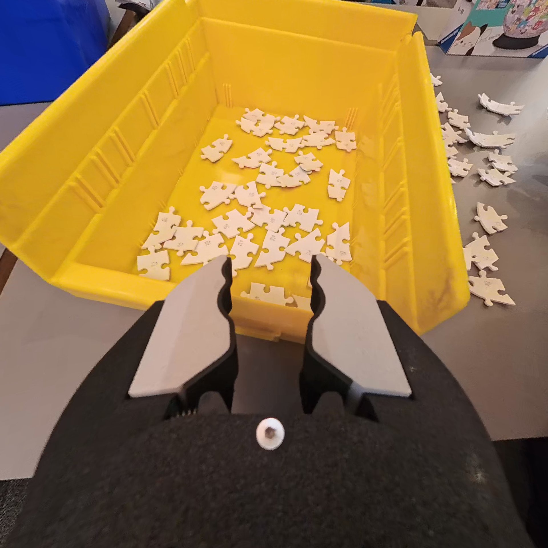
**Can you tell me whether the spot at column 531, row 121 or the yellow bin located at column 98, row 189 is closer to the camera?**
The yellow bin located at column 98, row 189.

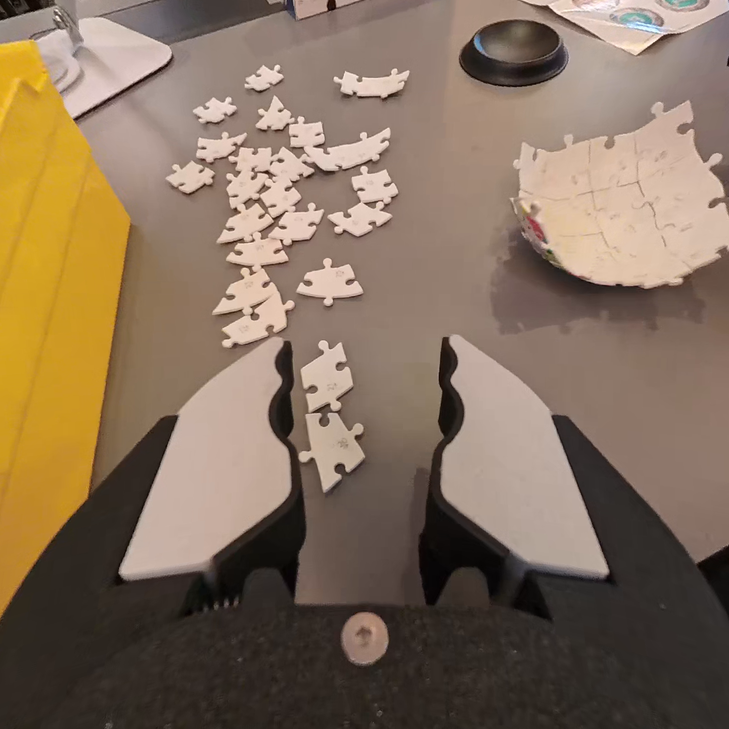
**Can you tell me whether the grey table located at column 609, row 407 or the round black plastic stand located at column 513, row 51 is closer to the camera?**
The grey table.

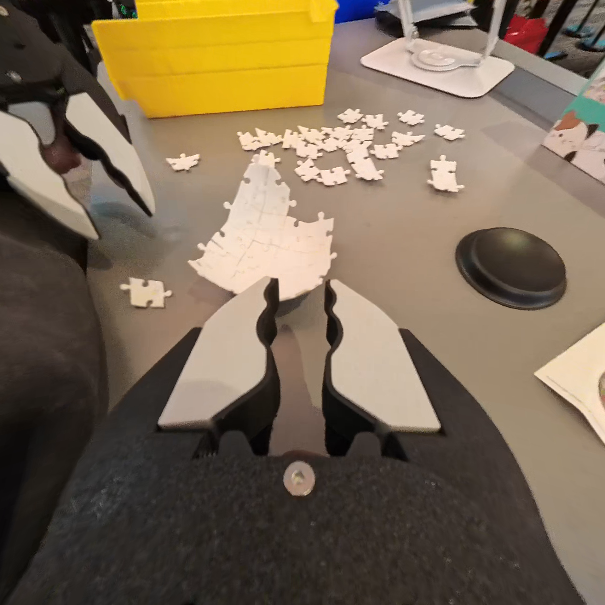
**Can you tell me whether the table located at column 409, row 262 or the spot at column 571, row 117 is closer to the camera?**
The table located at column 409, row 262.

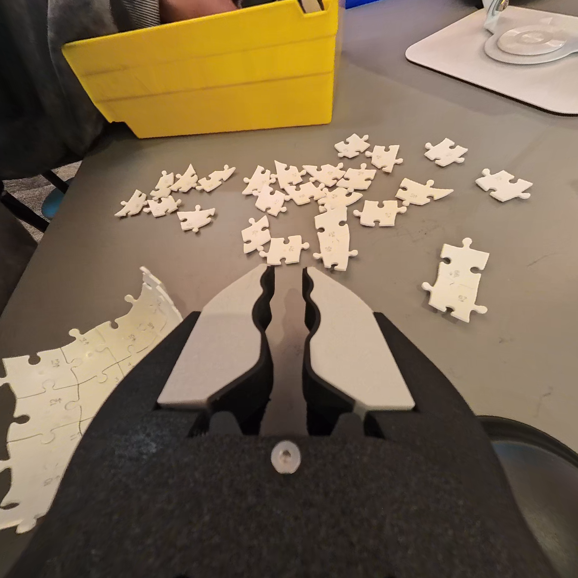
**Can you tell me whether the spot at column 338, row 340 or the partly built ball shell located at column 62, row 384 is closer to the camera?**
The spot at column 338, row 340.

